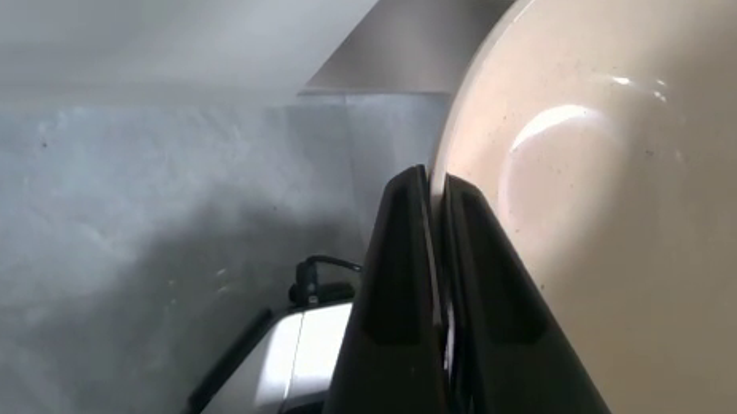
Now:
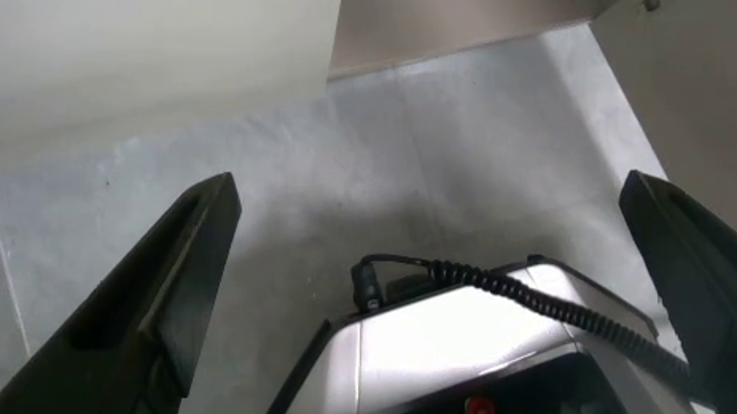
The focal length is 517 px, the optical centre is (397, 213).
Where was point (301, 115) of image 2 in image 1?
[253, 119]
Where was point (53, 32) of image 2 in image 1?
[109, 6]
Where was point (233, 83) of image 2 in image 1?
[217, 79]
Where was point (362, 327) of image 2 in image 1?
[302, 318]
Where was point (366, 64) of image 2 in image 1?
[328, 87]
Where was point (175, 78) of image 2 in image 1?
[173, 64]
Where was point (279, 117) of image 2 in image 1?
[232, 116]
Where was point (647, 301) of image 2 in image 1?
hidden
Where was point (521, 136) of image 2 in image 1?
hidden
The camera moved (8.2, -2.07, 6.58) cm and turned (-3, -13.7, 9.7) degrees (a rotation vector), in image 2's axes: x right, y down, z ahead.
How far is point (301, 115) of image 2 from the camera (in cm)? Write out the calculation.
Same point in image 1: (253, 119)
Lens distortion: small
With the camera's turn undone = (253, 119) rotated by (3, 13.7, -9.7) degrees = (363, 110)
Parallax in x = 363 - 301 = 62 px
Pixels from centre = 363 - 397 = -34 px
Depth = (focal length · move right - pixels from centre · move ahead) / parallax = (517 · 8.2 - (-34) · 6.58) / 62 = (4239.4 - (-223.72)) / 62 = 4463.12 / 62 = 72.0 cm
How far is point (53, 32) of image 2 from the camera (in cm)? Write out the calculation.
Same point in image 1: (109, 6)
Lens distortion: small
With the camera's turn undone = (109, 6) rotated by (3, 13.7, -9.7) degrees = (221, 35)
Parallax in x = 221 - 53 = 168 px
Pixels from centre = 221 - 397 = -176 px
Depth = (focal length · move right - pixels from centre · move ahead) / parallax = (517 · 8.2 - (-176) · 6.58) / 168 = (4239.4 - (-1158.08)) / 168 = 5397.48 / 168 = 32.1 cm
